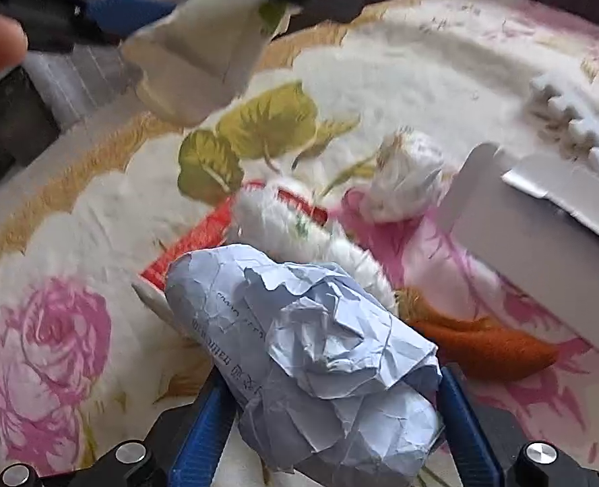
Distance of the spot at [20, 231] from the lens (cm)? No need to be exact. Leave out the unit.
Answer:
35
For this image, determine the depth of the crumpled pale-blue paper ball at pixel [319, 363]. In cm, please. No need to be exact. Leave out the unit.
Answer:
9
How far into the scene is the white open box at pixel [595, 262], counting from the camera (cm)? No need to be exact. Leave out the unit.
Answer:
15
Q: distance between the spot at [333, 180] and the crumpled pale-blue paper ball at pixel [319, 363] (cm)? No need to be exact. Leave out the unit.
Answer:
18
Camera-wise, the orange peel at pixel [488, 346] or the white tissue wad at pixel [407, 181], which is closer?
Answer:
orange peel
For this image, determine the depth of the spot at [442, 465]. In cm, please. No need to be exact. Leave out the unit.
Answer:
14
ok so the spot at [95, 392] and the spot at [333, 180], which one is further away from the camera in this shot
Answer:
spot at [333, 180]
